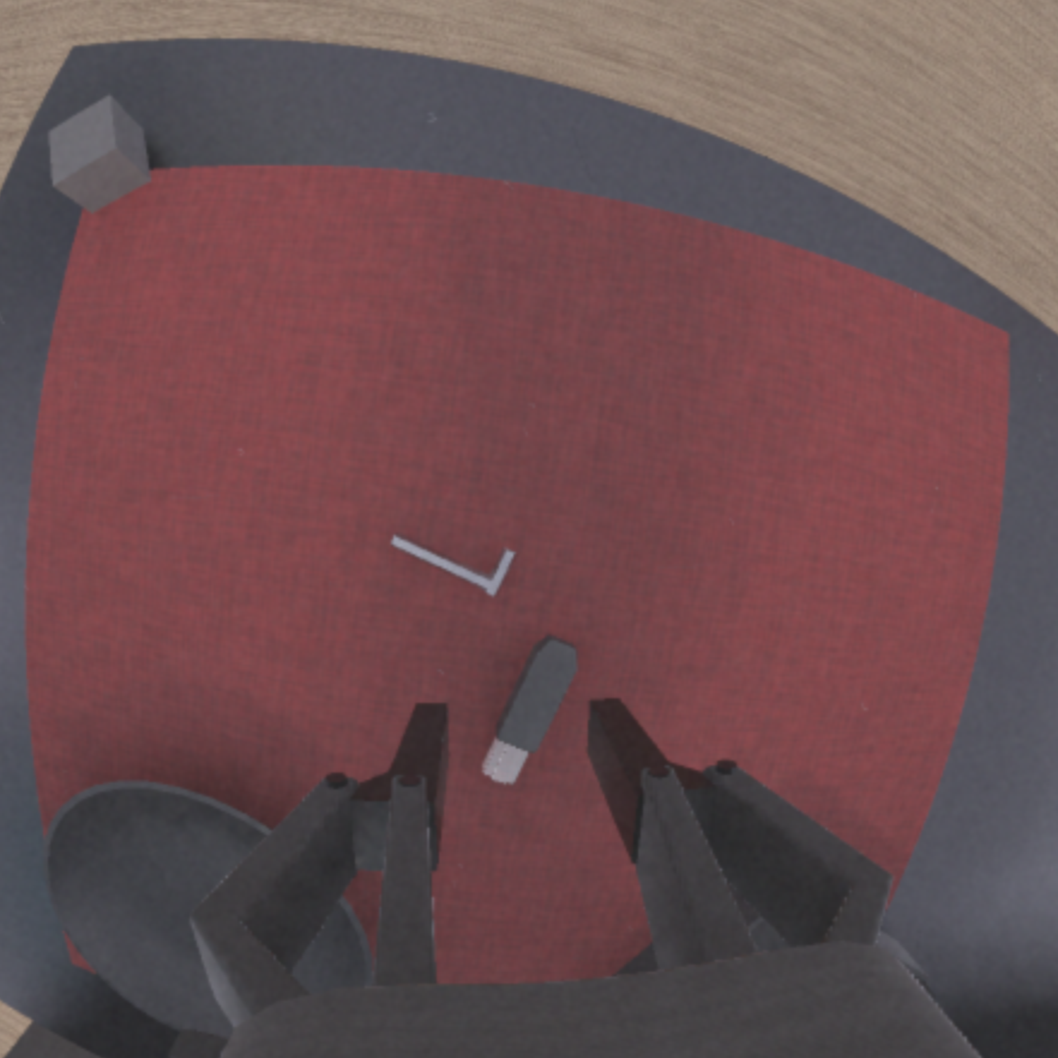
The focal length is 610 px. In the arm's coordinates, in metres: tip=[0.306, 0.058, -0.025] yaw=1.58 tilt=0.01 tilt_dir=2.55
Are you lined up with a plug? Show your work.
Plug: at (531, 706)
Where the gripper would land: (509, 683)
Offset right in the image ≈ 0.007 m
Offset up in the image ≈ -0.005 m
Image right, in the arm's axes = (cos(yaw), sin(yaw)) = (cos(1.58), sin(1.58)) = (-0.009, 1.000)
Image up, in the arm's axes = (-sin(yaw), cos(yaw)) = (-1.000, -0.009)
Move = offset right × image right + offset up × image up = 0.007 × (-0.009, 1.000) + (-0.005) × (-1.000, -0.009) = (0.005, 0.007) m
Goal = tip + move = (0.306, 0.058) + (0.005, 0.007) = (0.311, 0.065) m
Distance to move = √(0.005² + 0.007²) = 0.009 m
Lined up (within 0.02 m)? 0.009 < 0.02, so yes
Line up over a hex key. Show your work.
Hex key: at (459, 567)
Where the gripper would land: (509, 683)
Offset right in the image ≈ -0.017 m
Offset up in the image ≈ 0.042 m
Image right, in the arm's axes = (cos(yaw), sin(yaw)) = (cos(1.58), sin(1.58)) = (-0.009, 1.000)
Image up, in the arm's axes = (-sin(yaw), cos(yaw)) = (-1.000, -0.009)
Move = offset right × image right + offset up × image up = -0.017 × (-0.009, 1.000) + 0.042 × (-1.000, -0.009) = (-0.042, -0.017) m
Goal = tip + move = (0.306, 0.058) + (-0.042, -0.017) = (0.264, 0.041) m
Distance to move = √((-0.042)² + (-0.017)²) = 0.045 m
Lined up before moving (within 0.02 m)? 0.045 ≥ 0.02, so no
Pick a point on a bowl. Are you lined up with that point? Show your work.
Bowl: at (147, 891)
Where the gripper would land: (509, 683)
Offset right in the image ≈ -0.160 m
Offset up in the image ≈ -0.107 m
Image right, in the arm's axes = (cos(yaw), sin(yaw)) = (cos(1.58), sin(1.58)) = (-0.009, 1.000)
Image up, in the arm's axes = (-sin(yaw), cos(yaw)) = (-1.000, -0.009)
Move = offset right × image right + offset up × image up = -0.160 × (-0.009, 1.000) + (-0.107) × (-1.000, -0.009) = (0.108, -0.159) m
Goal = tip + move = (0.306, 0.058) + (0.108, -0.159) = (0.414, -0.101) m
Distance to move = √(0.108² + (-0.159)²) = 0.192 m
Lined up (within 0.02 m)? 0.192 ≥ 0.02, so no
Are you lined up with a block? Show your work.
Block: at (99, 154)
Where the gripper would land: (509, 683)
Offset right in the image ≈ -0.149 m
Offset up in the image ≈ 0.197 m
Image right, in the arm's axes = (cos(yaw), sin(yaw)) = (cos(1.58), sin(1.58)) = (-0.009, 1.000)
Image up, in the arm's axes = (-sin(yaw), cos(yaw)) = (-1.000, -0.009)
Move = offset right × image right + offset up × image up = -0.149 × (-0.009, 1.000) + 0.197 × (-1.000, -0.009) = (-0.196, -0.151) m
Goal = tip + move = (0.306, 0.058) + (-0.196, -0.151) = (0.110, -0.093) m
Distance to move = √((-0.196)² + (-0.151)²) = 0.247 m
Lined up (within 0.02 m)? 0.247 ≥ 0.02, so no
